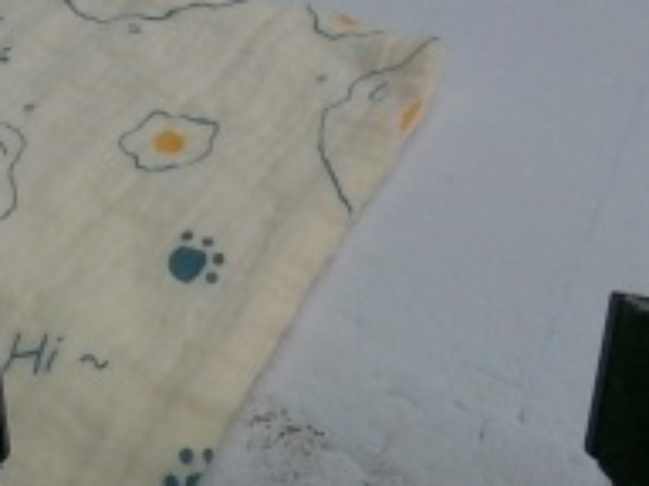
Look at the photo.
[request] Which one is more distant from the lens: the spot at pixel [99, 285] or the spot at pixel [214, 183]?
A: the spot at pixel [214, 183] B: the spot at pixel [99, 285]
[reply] A
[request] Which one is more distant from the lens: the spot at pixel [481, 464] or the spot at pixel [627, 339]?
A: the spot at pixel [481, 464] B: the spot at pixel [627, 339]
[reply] A
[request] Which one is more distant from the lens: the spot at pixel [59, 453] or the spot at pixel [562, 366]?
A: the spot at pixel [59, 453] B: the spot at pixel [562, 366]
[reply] B
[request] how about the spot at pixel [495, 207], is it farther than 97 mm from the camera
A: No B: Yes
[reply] B
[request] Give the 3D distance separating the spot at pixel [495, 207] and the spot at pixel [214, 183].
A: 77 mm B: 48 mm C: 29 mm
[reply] A
